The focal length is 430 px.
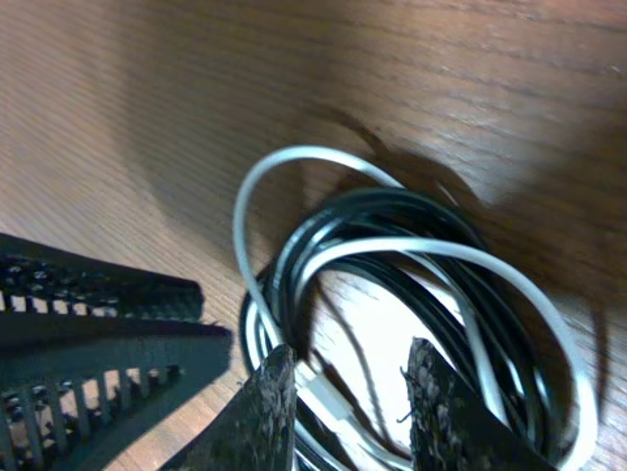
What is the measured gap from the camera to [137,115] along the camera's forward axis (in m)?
0.172

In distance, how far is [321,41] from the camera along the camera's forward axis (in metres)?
0.118

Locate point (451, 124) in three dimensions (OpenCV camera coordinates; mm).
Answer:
(34, -27, 102)

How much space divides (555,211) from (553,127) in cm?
1.9

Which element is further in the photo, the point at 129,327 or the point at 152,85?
the point at 152,85

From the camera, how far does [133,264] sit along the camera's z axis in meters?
0.197

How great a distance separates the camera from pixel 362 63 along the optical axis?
0.113 m

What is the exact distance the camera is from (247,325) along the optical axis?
150 millimetres

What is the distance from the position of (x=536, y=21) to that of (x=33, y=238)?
26.9 cm

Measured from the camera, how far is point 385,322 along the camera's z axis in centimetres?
12.4

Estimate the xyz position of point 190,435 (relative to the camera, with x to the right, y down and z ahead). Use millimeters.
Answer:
(-57, 93, 201)

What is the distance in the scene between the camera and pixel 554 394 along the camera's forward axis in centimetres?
10.0

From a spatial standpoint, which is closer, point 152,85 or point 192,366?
point 192,366

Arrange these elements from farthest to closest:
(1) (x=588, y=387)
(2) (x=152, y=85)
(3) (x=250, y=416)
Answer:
(2) (x=152, y=85) > (1) (x=588, y=387) > (3) (x=250, y=416)

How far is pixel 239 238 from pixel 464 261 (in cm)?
7.9

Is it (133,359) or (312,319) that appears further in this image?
(312,319)

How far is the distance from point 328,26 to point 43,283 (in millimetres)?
105

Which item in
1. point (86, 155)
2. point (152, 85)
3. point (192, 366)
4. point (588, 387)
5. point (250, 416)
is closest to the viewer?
point (250, 416)

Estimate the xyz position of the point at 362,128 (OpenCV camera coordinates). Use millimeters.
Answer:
(14, -29, 116)

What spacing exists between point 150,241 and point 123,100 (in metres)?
0.059

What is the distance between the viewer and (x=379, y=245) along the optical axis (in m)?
0.109

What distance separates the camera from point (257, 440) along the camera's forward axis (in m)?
0.071

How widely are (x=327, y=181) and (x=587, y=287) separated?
73 millimetres
